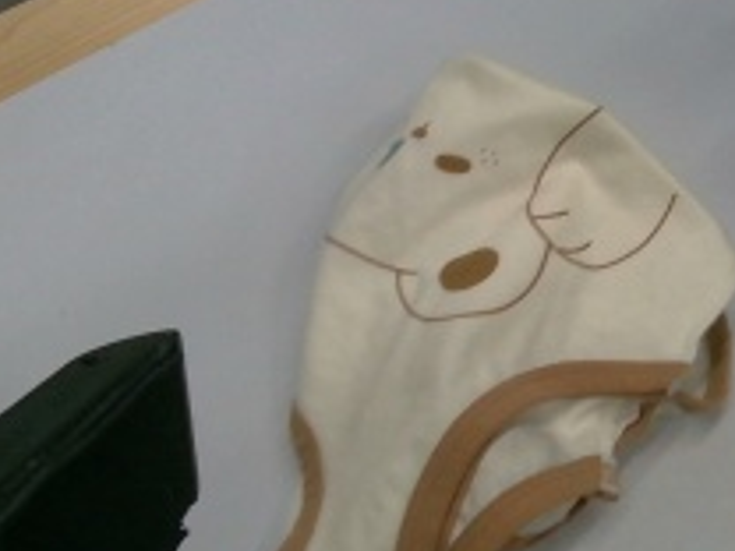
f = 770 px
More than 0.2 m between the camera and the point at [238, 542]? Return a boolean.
true
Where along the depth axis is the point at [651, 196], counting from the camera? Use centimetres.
The depth is 31.3 cm.
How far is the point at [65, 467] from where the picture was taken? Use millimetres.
The camera is 69 mm from the point at [65, 467].
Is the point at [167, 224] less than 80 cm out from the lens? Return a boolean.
true
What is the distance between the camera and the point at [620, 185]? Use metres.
The camera is 0.319 m from the point at [620, 185].
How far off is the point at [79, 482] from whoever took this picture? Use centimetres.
The point at [79, 482] sits about 7.1 cm away.
